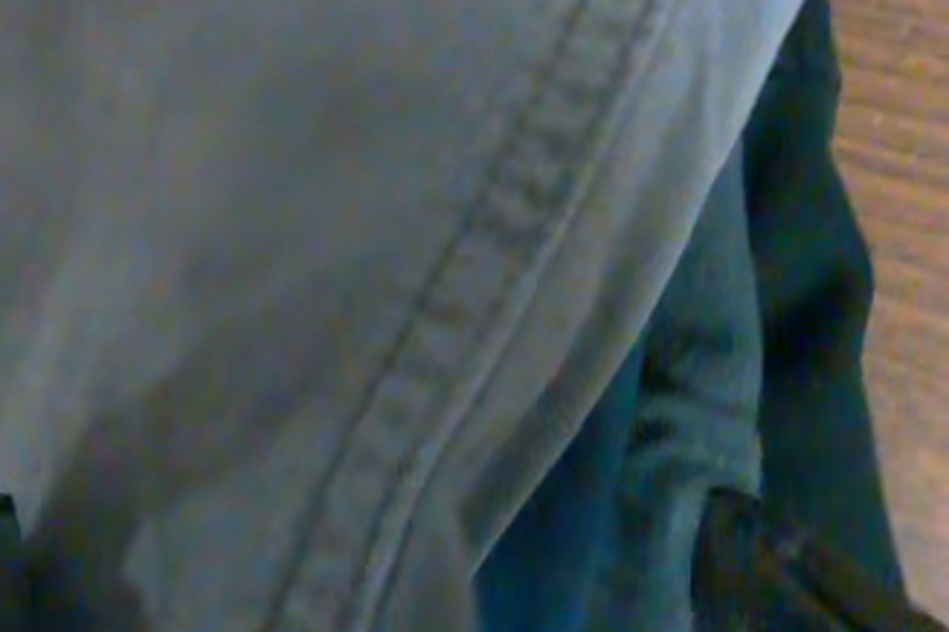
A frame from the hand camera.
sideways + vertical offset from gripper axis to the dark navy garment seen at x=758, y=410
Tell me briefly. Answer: It's 6.2 cm to the right and 2.0 cm down.
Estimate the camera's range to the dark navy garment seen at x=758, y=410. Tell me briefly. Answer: Depth: 14.6 cm.
